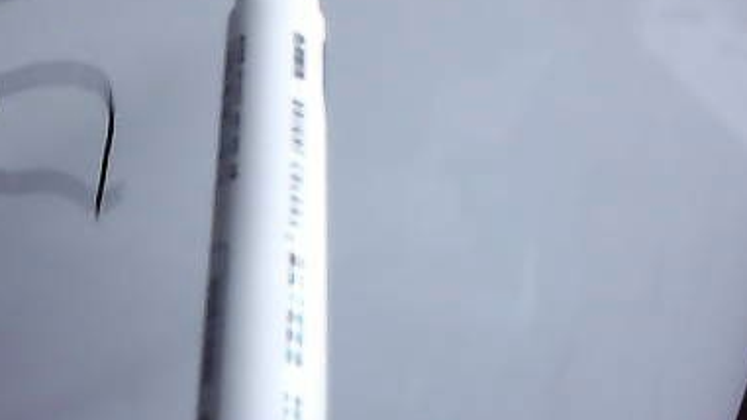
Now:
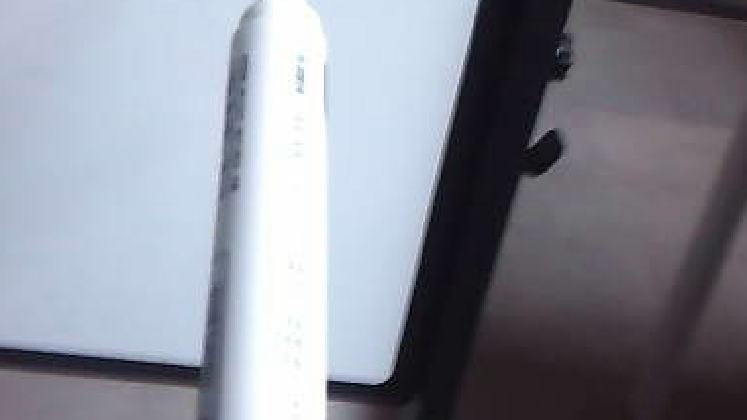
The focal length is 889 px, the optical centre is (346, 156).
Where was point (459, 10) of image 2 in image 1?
out of view
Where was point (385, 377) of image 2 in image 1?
out of view
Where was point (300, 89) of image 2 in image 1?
moved
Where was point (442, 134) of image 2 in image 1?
out of view
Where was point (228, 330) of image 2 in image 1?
on the gripper
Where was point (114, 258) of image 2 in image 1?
out of view
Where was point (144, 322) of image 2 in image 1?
out of view
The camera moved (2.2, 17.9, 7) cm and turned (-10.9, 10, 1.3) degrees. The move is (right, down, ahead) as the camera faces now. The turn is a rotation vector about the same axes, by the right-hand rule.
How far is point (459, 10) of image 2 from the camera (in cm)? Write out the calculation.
Same point in image 1: out of view, so can't triangulate
Estimated depth ≈ 40.6 cm
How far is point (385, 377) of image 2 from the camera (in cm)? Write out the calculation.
Same point in image 1: out of view, so can't triangulate
Estimated depth ≈ 52.9 cm
